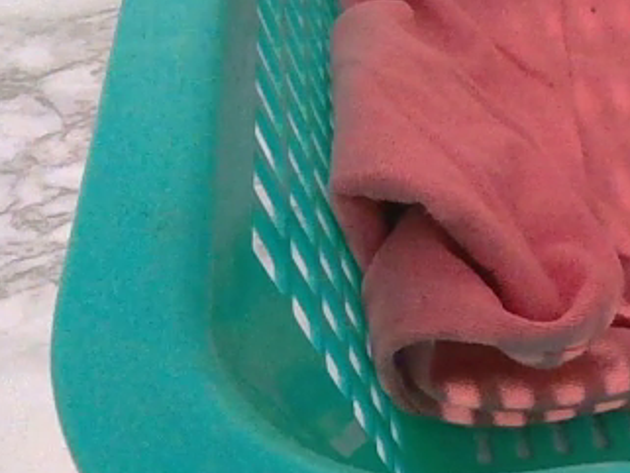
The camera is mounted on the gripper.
Please report how much more distance separates the camera from the surface at 71,193 than from the surface at 169,385.
a) 2.0 centimeters
b) 18.0 centimeters
c) 4.1 centimeters
d) 8.6 centimeters
=> b
The surface at 122,61 and the surface at 530,422: which is further from the camera?
a) the surface at 530,422
b) the surface at 122,61
=> a
What depth would a depth sensor at the camera report for the surface at 411,91?
a) 29.2 centimeters
b) 16.8 centimeters
c) 5.6 centimeters
d) 9.7 centimeters
=> b
Let me know the depth of the surface at 432,156.
a) 3.5 centimeters
b) 9.1 centimeters
c) 5.6 centimeters
d) 14.7 centimeters
=> d
What distance is there between the surface at 169,385 and the surface at 122,61?
a) 2.7 centimeters
b) 4.9 centimeters
=> b
